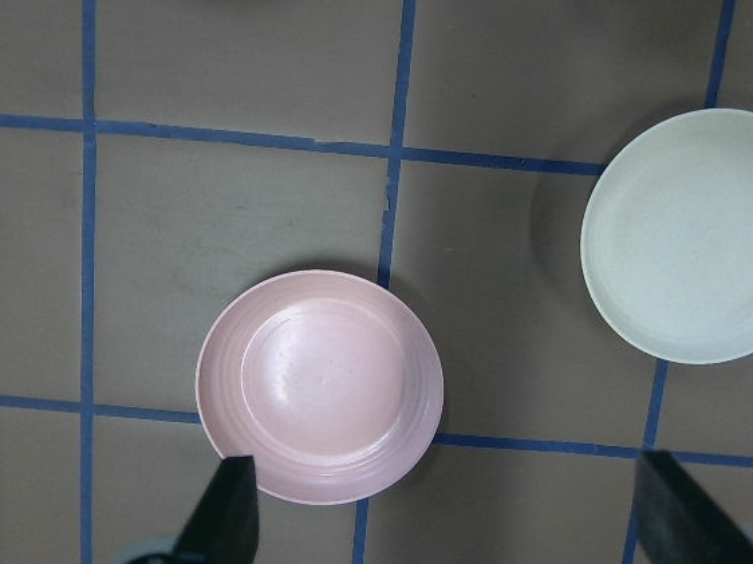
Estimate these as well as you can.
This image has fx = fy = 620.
With respect to the fingers, the pink plate @ <319, 377> is located on the left.
The gripper's remaining advance to be level with the pink plate @ <319, 377> is 13.9 inches.
